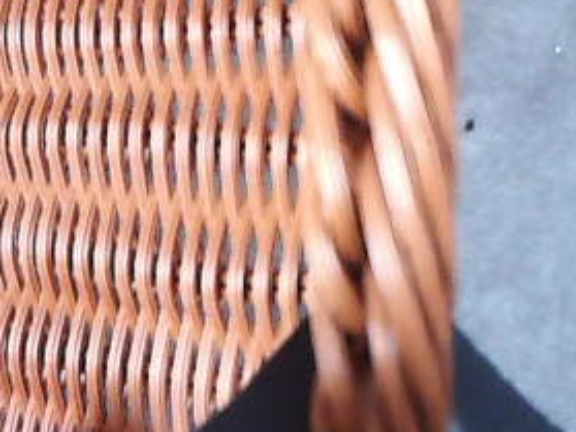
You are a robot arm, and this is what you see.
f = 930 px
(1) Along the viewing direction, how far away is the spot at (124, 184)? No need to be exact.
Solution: About 20 cm.
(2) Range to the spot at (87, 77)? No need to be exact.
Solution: 21 cm or so.
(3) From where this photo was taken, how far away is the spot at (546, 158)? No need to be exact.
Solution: I'd estimate 25 cm.
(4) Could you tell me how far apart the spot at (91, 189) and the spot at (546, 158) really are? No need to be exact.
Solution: About 12 cm, straight-line.
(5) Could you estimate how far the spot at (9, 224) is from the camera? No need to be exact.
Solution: Its depth is about 22 cm.
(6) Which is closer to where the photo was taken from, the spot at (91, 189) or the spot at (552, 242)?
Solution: Going with the spot at (91, 189).
